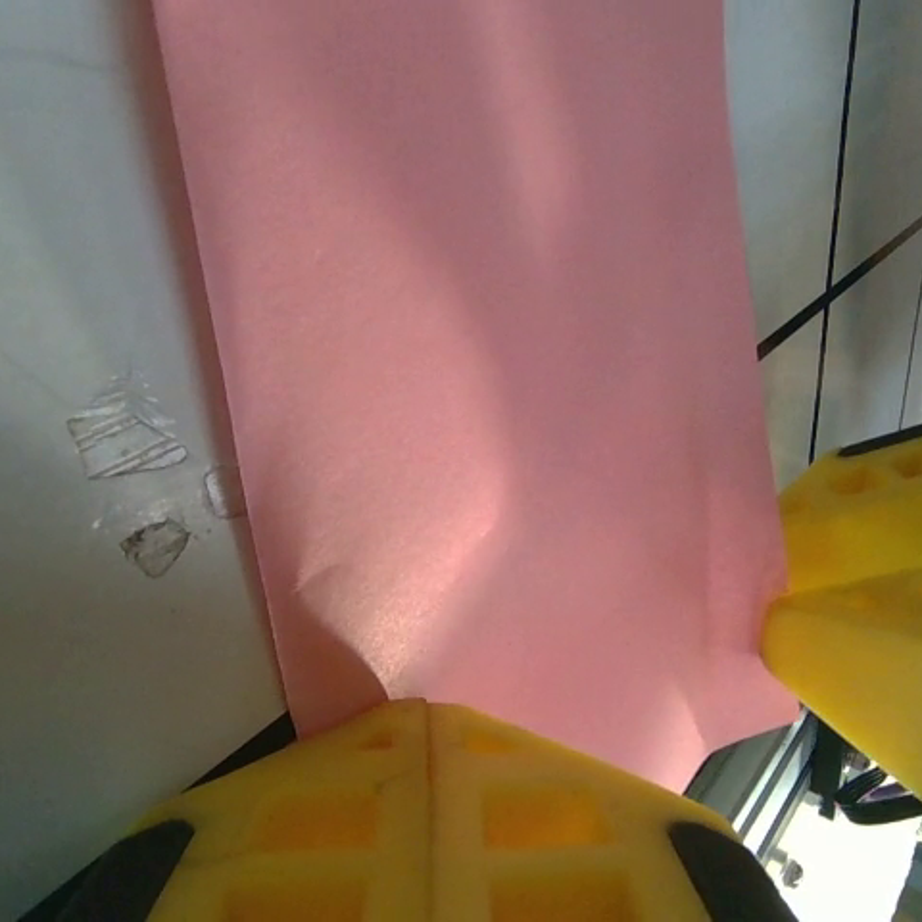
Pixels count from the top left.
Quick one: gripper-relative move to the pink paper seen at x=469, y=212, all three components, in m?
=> Right 0.005m, up 0.060m, forward 0.018m
